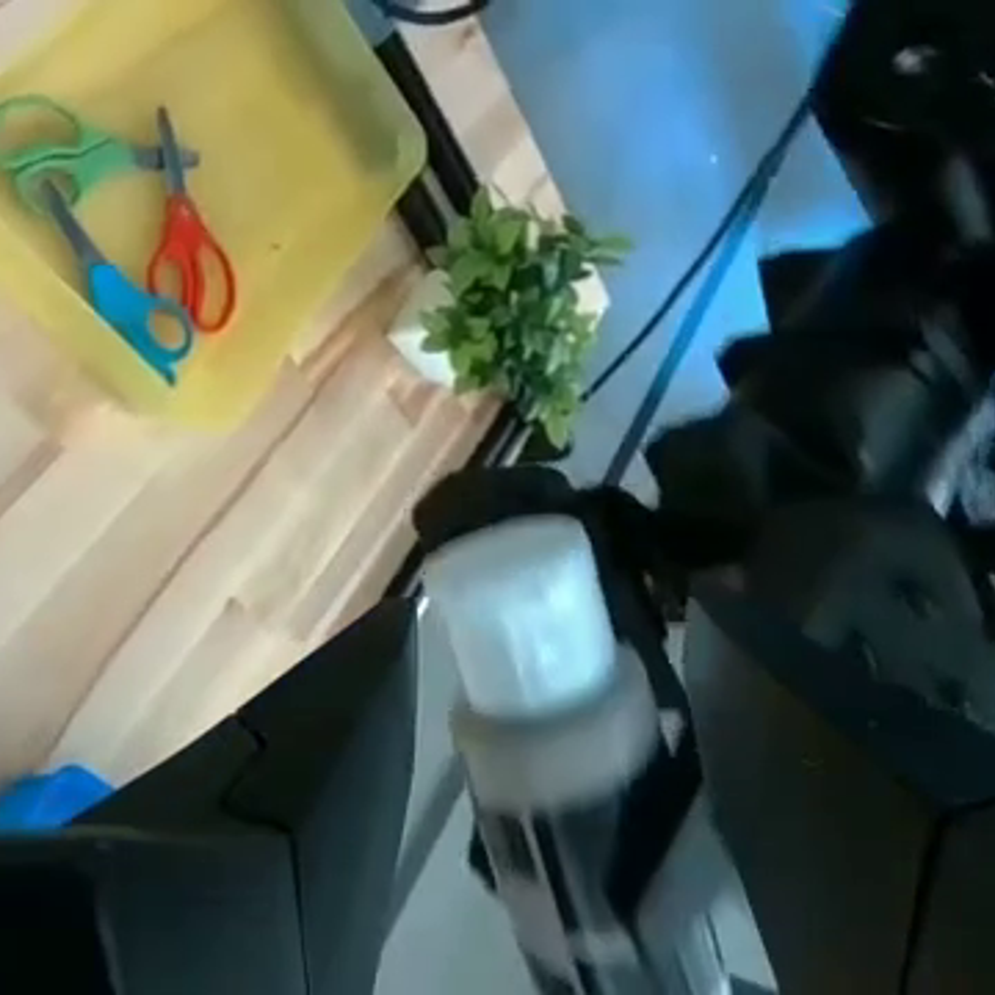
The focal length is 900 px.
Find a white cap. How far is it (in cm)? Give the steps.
Position in the image: (512, 590)
Edges: (448, 638), (601, 599)
Size in pixels = √((601 − 448)² + (638 − 599)²) = 158 px
Real size ≈ 2.5 cm
Distance = focal length × real size / size in pixels = 900 × 2.5 / 158 = 14.2 cm
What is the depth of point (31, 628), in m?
0.452
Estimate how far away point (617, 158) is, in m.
2.454
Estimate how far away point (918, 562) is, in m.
0.154
